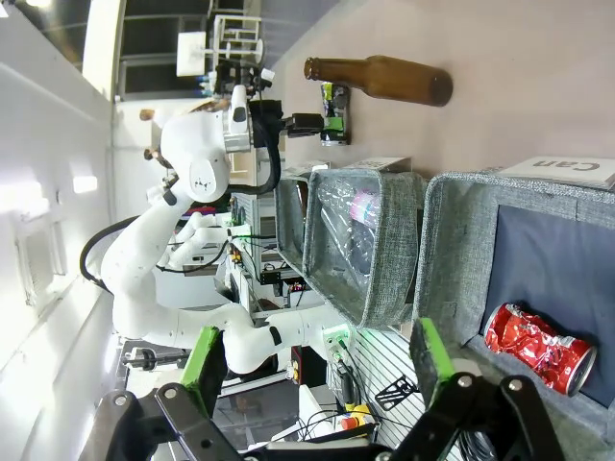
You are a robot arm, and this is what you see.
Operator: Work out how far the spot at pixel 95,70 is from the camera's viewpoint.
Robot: 4.17 meters
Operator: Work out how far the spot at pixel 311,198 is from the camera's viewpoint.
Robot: 0.69 meters
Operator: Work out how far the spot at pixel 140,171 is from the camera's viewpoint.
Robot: 4.87 meters
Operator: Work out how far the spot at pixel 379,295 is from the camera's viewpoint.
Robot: 0.44 meters
